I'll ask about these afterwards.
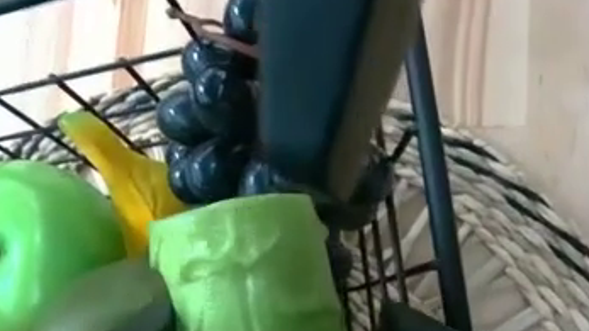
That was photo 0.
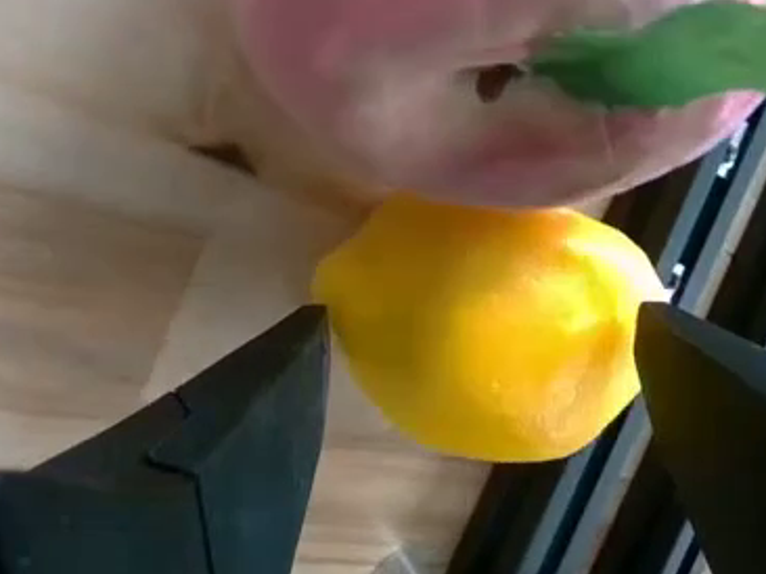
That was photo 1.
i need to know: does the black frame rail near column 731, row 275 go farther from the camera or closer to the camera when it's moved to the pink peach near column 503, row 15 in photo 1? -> closer
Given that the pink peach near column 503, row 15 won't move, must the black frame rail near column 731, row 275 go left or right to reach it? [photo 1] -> left
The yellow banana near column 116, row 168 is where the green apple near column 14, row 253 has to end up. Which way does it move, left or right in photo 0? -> right
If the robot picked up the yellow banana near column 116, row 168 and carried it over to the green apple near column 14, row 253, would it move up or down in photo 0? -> down
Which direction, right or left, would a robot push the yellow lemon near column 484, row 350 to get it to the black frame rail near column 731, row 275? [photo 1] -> right
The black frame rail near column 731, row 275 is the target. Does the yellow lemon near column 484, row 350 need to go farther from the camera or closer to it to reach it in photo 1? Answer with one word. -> farther
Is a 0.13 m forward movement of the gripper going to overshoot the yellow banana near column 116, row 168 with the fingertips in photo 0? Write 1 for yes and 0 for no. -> 1
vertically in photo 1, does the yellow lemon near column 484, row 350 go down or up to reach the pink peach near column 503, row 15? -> up
